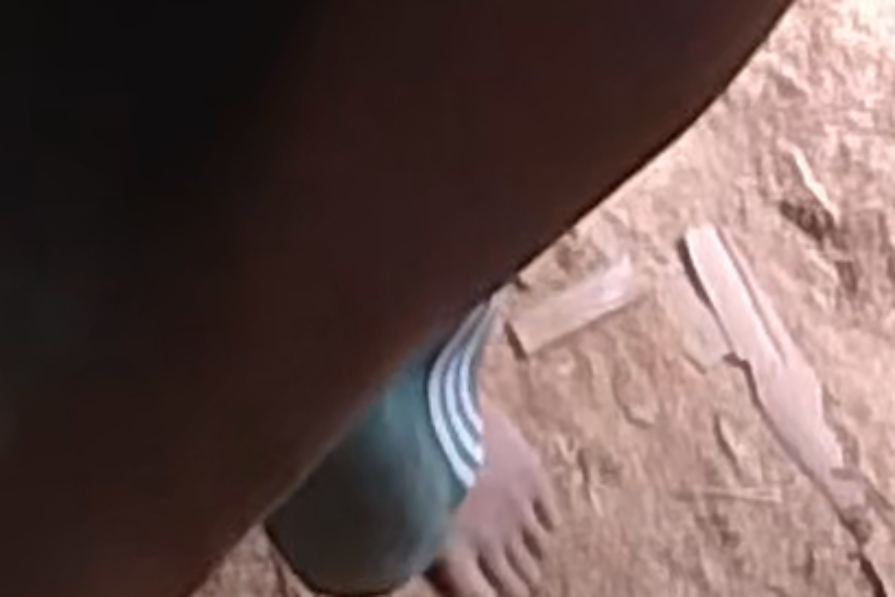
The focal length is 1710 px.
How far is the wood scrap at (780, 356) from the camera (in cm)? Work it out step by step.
Edge pixels: (691, 227), (851, 514)
Physical size ≈ 25.4 cm
Apparent size = sqrt((851 - 691)^2 + (514 - 227)^2) = 329 px
Depth = focal length * physical size / apparent size = 1710 * 25.4 / 329 = 132.0 cm
